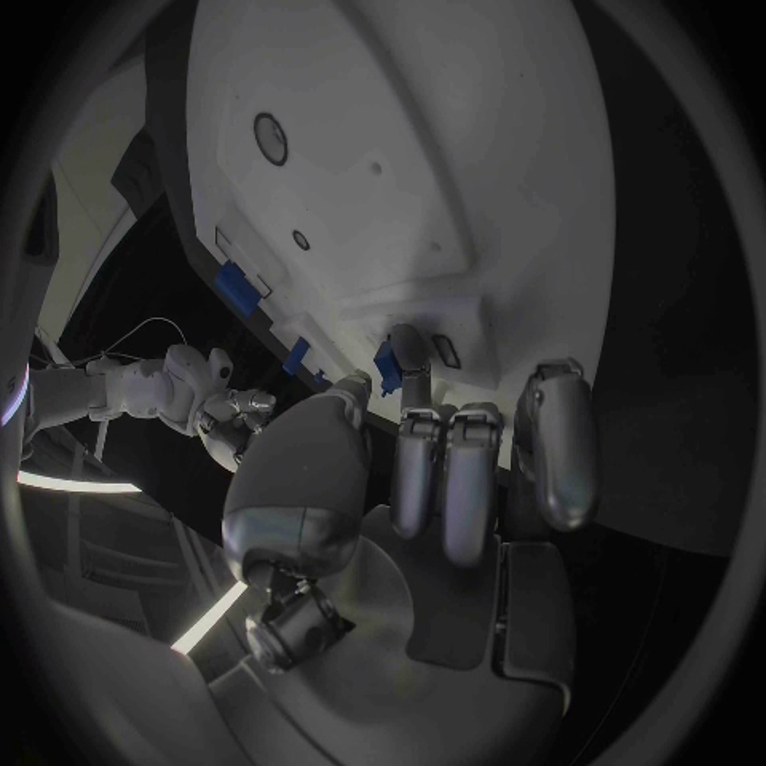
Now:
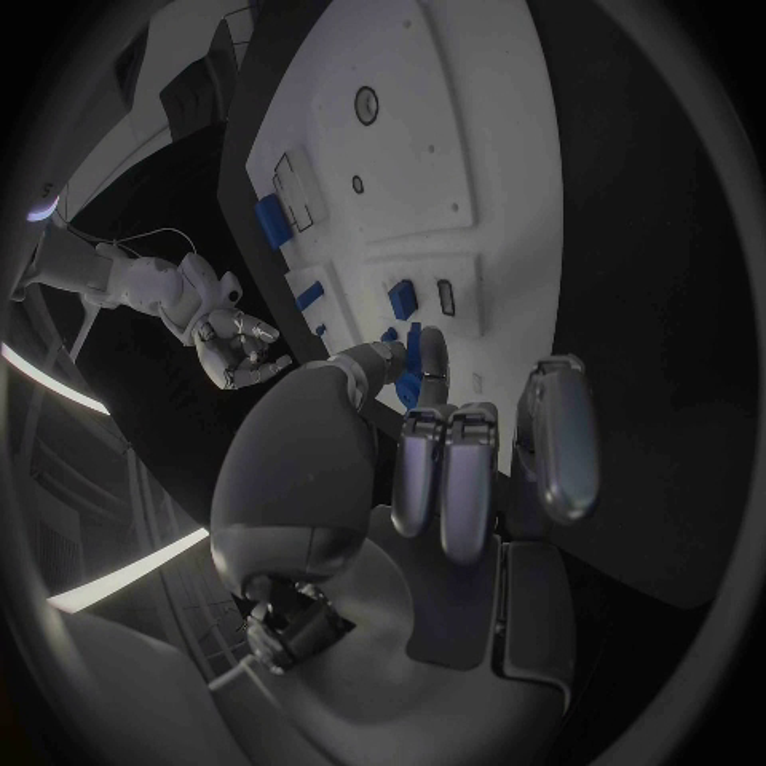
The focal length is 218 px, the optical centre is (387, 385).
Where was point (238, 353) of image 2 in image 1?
[243, 429]
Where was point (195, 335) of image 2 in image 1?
[197, 427]
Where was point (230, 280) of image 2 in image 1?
[217, 358]
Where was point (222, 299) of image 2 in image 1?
[214, 381]
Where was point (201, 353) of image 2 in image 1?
[207, 444]
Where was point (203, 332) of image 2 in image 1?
[203, 423]
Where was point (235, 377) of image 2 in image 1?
[246, 456]
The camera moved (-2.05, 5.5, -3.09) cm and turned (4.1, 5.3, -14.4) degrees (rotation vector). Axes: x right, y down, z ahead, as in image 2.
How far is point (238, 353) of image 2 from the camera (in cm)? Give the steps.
In image 1: (243, 429)
Lens distortion: too large to triangulate
Depth ≈ 30.2 cm
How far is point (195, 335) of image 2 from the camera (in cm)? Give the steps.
In image 1: (197, 427)
Lens distortion: too large to triangulate
Depth ≈ 26.4 cm
